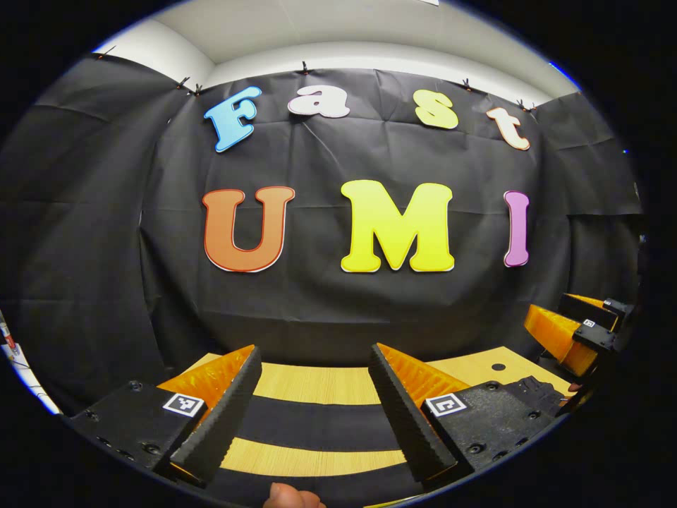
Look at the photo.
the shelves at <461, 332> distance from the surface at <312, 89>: no shelves in view
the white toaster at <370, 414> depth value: can't see any white toaster
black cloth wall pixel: <323, 310>
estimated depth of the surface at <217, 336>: 59.5 cm
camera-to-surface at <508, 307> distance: 61.9 cm
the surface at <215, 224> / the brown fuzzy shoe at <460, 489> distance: not visible
